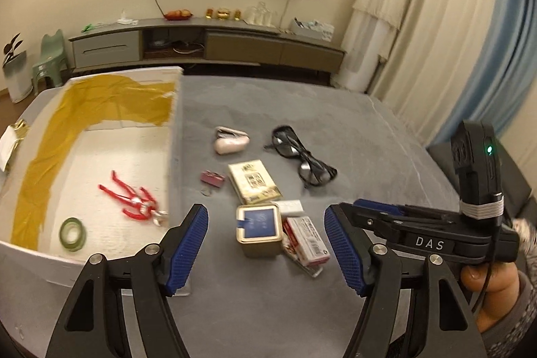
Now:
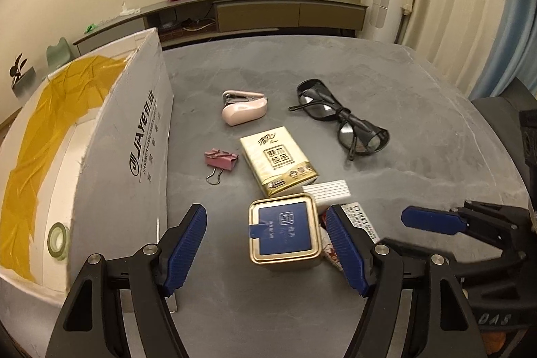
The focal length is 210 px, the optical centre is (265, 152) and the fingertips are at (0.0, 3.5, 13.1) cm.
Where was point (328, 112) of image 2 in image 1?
[294, 152]
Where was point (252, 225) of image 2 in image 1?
[238, 220]
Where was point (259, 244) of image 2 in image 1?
[243, 231]
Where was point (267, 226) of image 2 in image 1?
[248, 221]
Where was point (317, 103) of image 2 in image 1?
[286, 144]
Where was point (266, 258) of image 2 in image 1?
[248, 240]
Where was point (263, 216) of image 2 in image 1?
[246, 215]
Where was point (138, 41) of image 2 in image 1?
[165, 74]
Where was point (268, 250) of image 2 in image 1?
[249, 235]
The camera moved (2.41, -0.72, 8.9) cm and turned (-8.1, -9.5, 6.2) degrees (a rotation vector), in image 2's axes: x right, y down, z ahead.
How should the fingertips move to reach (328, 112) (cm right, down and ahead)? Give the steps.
In image 1: (294, 152)
Lens distortion: small
Corrected for the turn = (294, 152) rotated by (8.1, 9.5, -6.2) degrees = (329, 116)
Disparity in y = 116 - 112 = 4 px, too small to triangulate
Depth by eye: about 26.7 cm
Right of the camera: about 8.4 cm
Down from the camera: about -5.3 cm
From the fingertips = (right, down, depth) - fingertips = (8.4, -5.3, 26.7) - (0.0, 3.5, 13.1) = (8.4, -8.8, 13.6) cm
If I closed now, would that point be between the fingertips? no
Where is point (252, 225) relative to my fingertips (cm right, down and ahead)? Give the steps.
In image 1: (238, 220)
Lens distortion: small
Corrected for the turn = (238, 220) rotated by (8.1, 9.5, -6.2) degrees = (279, 189)
Disparity in y = 189 - 225 = -36 px
Pixels from centre = 189 - 152 = 37 px
Depth = (focal length * move down - pixels from centre * move ahead) / disparity = (210 * (-0.72) - 37 * 8.9) / (-36) = (-151.2 - 329.3) / (-36) = -480.5 / (-36) = 13.3 cm
Right of the camera: about -0.9 cm
Down from the camera: about 4.9 cm
From the fingertips = (right, down, depth) - fingertips = (-0.9, 4.9, 13.3) - (0.0, 3.5, 13.1) = (-0.9, 1.4, 0.2) cm
If I closed now, would that point be between the fingertips? maybe
